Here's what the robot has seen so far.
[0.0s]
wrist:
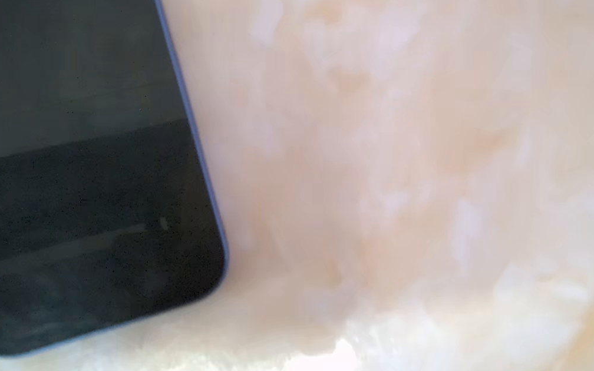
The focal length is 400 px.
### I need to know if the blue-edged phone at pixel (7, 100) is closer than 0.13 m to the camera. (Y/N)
Y

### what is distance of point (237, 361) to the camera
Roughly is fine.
approx. 0.12 m

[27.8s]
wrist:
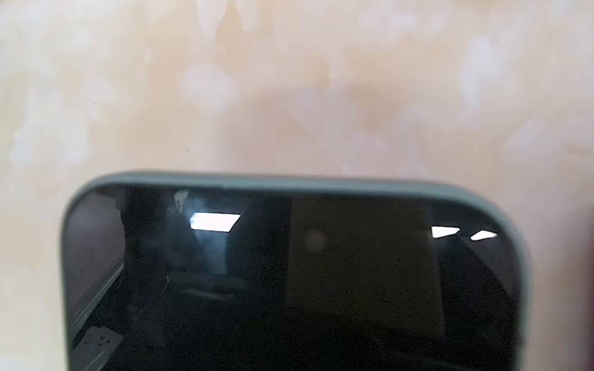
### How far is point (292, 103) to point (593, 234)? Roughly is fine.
approx. 0.08 m

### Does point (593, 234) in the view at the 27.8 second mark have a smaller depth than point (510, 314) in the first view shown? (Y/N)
Y

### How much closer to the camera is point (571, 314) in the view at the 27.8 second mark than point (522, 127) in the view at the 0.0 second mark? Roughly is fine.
0.02 m

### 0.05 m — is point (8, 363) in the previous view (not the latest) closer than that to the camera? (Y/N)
N

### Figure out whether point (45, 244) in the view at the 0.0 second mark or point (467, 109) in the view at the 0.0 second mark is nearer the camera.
point (45, 244) in the view at the 0.0 second mark

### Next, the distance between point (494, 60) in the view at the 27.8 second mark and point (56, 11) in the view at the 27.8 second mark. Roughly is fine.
approx. 0.14 m

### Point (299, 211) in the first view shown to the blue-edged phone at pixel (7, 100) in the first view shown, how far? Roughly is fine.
approx. 0.08 m

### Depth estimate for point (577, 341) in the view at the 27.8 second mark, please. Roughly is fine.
approx. 0.10 m

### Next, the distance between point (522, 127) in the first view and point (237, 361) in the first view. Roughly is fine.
approx. 0.11 m

